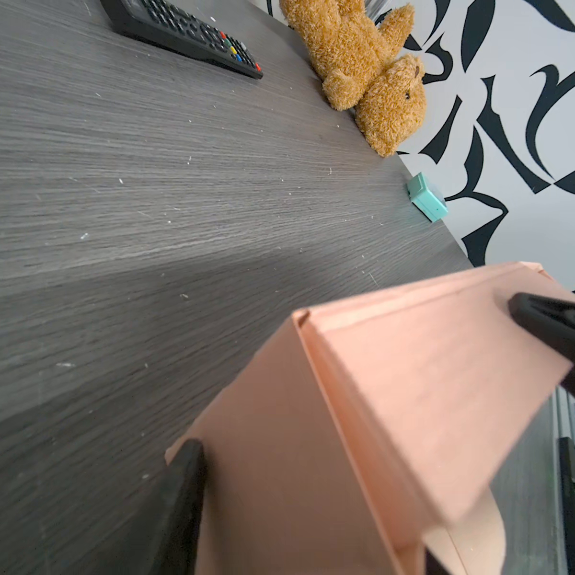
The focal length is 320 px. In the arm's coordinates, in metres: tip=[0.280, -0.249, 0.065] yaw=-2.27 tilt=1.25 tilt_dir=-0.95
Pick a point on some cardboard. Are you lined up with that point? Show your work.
Cardboard: at (360, 434)
Going straight down, the gripper lands at: (261, 460)
Error right in the picture ≈ -0.012 m, ignoring height (the point only appears right of the landing spot because of the viewpoint)
Error up in the picture ≈ -0.006 m, ignoring height (the point only appears above the landing spot because of the viewpoint)
Picture right, in the arm's axes = (cos(yaw), sin(yaw)) = (cos(-2.27), sin(-2.27)) = (-0.644, -0.765)
Picture up, in the arm's axes = (-sin(yaw), cos(yaw)) = (0.765, -0.644)
Move = error right · picture right + error up · picture up = -0.012 · (-0.644, -0.765) + (-0.006) · (0.765, -0.644) = (0.003, 0.013) m
Target = tip + move = (0.280, -0.249) + (0.003, 0.013) = (0.283, -0.236) m
Distance to move = √(0.003² + 0.013²) = 0.013 m
Lined up (within 0.02 m)? 0.013 < 0.02, so yes
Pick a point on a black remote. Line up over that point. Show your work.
Black remote: at (162, 25)
Going straight down, the gripper lands at: (261, 460)
Error right in the picture ≈ -0.079 m
Error up in the picture ≈ 0.274 m
Picture right, in the arm's axes = (cos(yaw), sin(yaw)) = (cos(-2.27), sin(-2.27)) = (-0.644, -0.765)
Picture up, in the arm's axes = (-sin(yaw), cos(yaw)) = (0.765, -0.644)
Move = error right · picture right + error up · picture up = -0.079 · (-0.644, -0.765) + 0.274 · (0.765, -0.644) = (0.260, -0.116) m
Target = tip + move = (0.280, -0.249) + (0.260, -0.116) = (0.540, -0.365) m
Distance to move = √(0.260² + (-0.116)²) = 0.285 m
Already lined up (within 0.02 m)? 0.285 ≥ 0.02, so no
